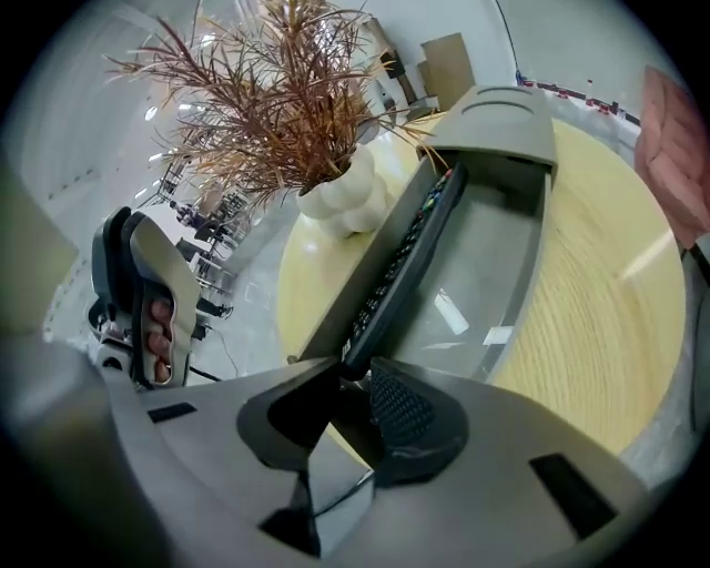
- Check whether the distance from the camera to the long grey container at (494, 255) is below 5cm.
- nope
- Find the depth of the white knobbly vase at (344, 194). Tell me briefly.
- About 16.1cm from the camera.
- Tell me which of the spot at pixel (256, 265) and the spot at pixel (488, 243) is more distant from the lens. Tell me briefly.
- The spot at pixel (256, 265), I'd say.
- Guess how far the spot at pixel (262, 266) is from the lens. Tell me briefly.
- Looks like 216.6cm.
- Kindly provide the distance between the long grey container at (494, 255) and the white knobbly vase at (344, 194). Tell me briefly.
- It comes to 14.5cm.
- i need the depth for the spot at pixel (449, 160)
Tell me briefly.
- Roughly 12.3cm.
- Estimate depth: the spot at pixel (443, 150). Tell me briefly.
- I'd estimate 11.7cm.
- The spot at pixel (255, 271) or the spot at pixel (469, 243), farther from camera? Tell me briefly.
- The spot at pixel (255, 271) is further away.
